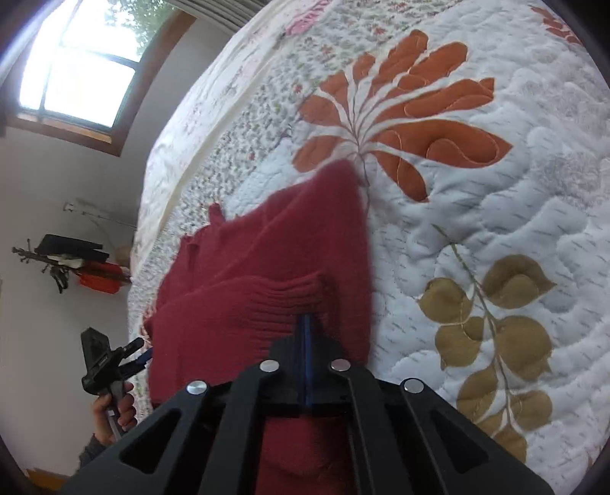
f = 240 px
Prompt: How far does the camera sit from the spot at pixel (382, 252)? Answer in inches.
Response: 4.1

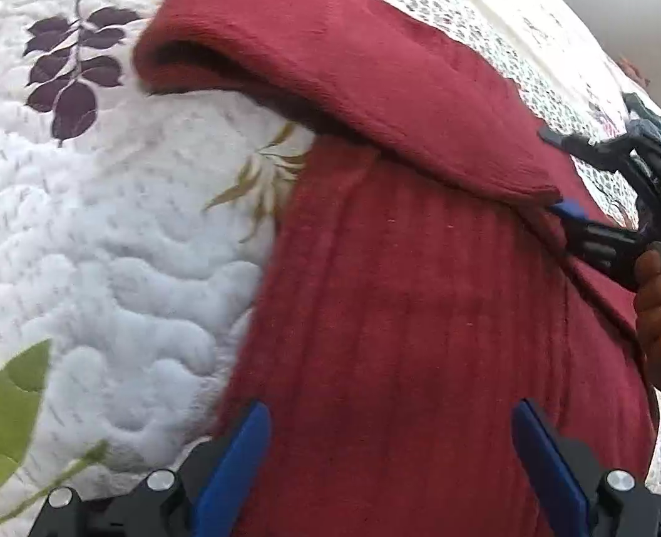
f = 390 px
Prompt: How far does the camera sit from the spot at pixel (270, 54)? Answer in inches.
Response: 6.0

